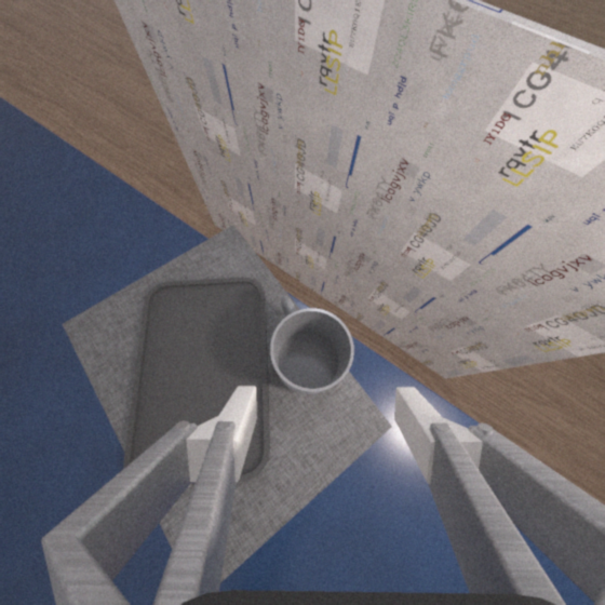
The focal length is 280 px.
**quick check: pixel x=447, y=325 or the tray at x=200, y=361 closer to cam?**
That would be the tray at x=200, y=361.

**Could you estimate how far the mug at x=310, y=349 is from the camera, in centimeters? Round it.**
Roughly 40 cm from the viewpoint.

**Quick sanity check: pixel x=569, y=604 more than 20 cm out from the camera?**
yes

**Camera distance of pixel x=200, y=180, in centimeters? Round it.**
Somewhere near 115 cm.

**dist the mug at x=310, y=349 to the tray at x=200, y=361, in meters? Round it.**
approx 0.16 m

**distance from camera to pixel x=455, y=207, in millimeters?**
Somewhere near 542 mm.

